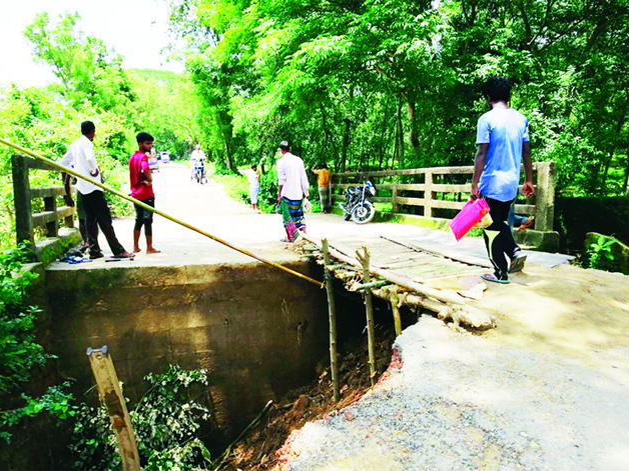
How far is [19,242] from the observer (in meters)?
4.91

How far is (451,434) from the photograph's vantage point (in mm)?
2149

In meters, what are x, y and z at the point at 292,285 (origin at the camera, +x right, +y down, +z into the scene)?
(-0.32, 0.74, 6.16)

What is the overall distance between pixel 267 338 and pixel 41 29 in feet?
91.0

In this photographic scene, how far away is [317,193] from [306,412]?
1416 cm

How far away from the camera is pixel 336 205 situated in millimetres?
13958

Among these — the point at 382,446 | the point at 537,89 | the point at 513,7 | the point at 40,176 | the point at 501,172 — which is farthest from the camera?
the point at 513,7

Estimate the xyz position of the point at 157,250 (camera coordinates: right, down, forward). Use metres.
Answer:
(-2.36, 0.23, 6.33)

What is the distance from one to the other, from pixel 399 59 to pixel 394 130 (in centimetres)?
848

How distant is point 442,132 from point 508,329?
9051 mm

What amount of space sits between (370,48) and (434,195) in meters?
3.76

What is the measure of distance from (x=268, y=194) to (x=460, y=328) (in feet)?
49.2

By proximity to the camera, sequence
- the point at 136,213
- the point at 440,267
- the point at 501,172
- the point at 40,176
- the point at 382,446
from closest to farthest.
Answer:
the point at 382,446 < the point at 501,172 < the point at 440,267 < the point at 136,213 < the point at 40,176

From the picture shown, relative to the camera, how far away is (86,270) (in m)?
5.26

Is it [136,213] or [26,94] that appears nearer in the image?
[136,213]

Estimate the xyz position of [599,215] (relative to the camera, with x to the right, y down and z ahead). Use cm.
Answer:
(876, -62, 1283)

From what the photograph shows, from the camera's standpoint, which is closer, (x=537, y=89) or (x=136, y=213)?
(x=136, y=213)

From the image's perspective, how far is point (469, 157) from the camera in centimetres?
1162

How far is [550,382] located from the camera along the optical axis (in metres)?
2.59

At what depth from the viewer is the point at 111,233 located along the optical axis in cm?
550

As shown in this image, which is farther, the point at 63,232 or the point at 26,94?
the point at 26,94

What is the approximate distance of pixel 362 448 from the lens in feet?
6.88

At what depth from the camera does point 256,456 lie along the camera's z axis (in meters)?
5.47
